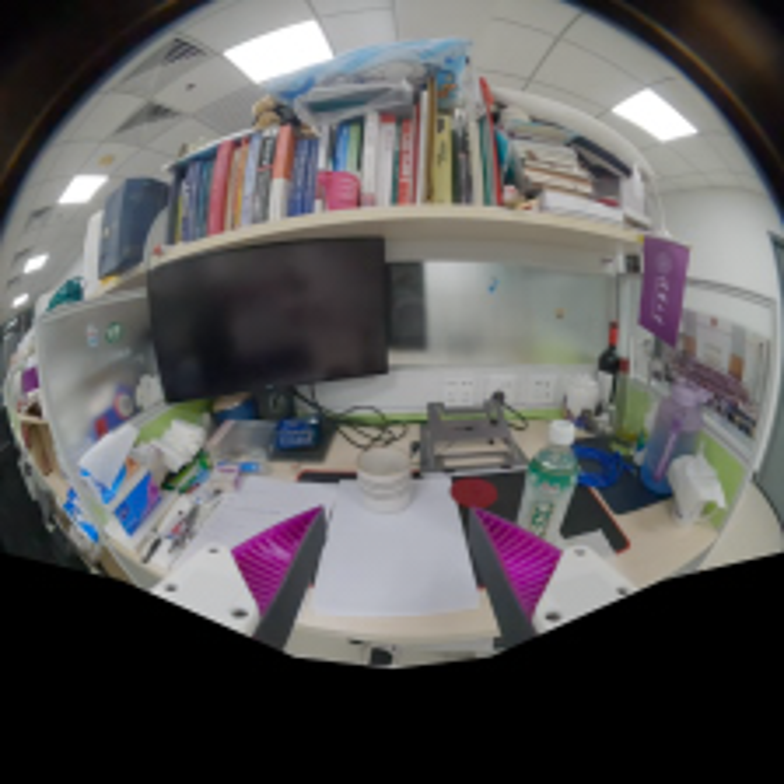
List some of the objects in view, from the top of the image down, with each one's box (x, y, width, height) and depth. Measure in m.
book: [430, 112, 22, 91], 0.442 m
book: [360, 112, 22, 94], 0.436 m
book: [374, 112, 22, 94], 0.439 m
book: [399, 119, 17, 87], 0.426 m
book: [270, 126, 28, 94], 0.497 m
book: [252, 126, 28, 98], 0.489 m
book: [287, 136, 21, 81], 0.519 m
book: [206, 140, 28, 94], 0.460 m
black computer monitor: [147, 238, 241, 164], 0.614 m
dark wine bottle: [598, 322, 22, 88], 0.656 m
clear plastic bottle: [518, 420, 60, 119], 0.284 m
blue cable: [574, 444, 56, 42], 0.511 m
white cup: [357, 448, 56, 66], 0.447 m
white paper sheet: [312, 476, 168, 140], 0.379 m
white paper sheet: [178, 476, 158, 91], 0.493 m
red round coaster: [452, 480, 45, 28], 0.519 m

